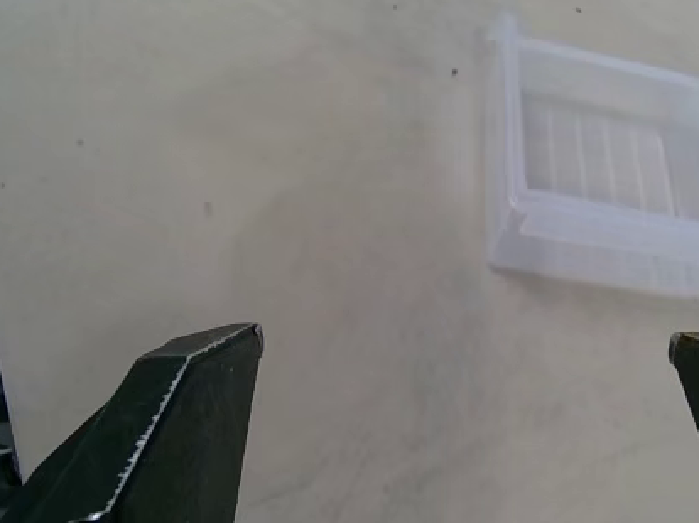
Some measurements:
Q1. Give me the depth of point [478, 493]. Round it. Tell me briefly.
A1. Around 0.19 m.

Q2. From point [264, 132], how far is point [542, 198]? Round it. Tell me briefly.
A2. Estimated: 0.11 m.

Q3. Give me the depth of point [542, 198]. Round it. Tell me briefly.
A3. I'd say 0.20 m.

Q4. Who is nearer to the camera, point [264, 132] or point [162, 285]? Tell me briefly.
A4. It looks like point [162, 285] is nearer.

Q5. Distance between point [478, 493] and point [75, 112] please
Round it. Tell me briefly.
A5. approx 0.18 m

